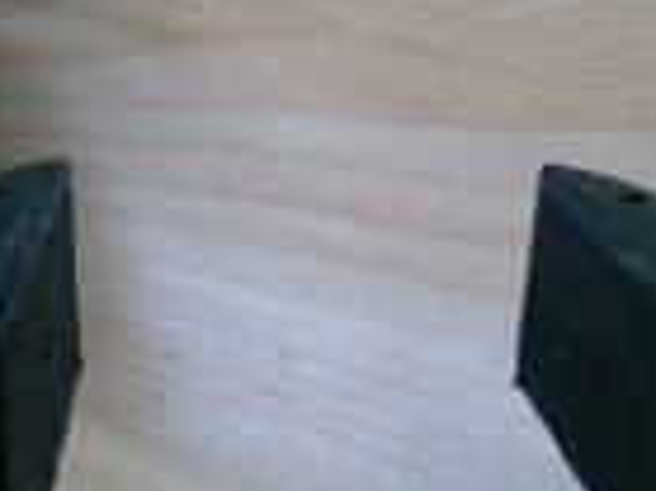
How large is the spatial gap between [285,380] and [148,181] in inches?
2.03

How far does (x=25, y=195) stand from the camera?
93 millimetres

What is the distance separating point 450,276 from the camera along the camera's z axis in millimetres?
178

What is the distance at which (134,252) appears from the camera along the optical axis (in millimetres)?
185

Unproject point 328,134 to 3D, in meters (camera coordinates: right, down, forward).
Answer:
(0.000, -0.022, 0.198)

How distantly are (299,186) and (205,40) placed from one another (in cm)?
4.6

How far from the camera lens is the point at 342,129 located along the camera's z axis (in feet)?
0.651

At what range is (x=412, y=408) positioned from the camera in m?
0.164

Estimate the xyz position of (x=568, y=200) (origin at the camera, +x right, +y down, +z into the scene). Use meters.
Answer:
(0.022, -0.004, 0.100)

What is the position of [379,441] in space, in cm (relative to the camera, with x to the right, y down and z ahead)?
(0.8, 3.0, 16.1)

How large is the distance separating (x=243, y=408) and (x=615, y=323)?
0.287 feet

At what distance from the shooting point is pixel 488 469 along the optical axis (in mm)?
158

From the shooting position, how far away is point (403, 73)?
0.206m

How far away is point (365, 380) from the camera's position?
0.549 feet

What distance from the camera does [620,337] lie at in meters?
0.089
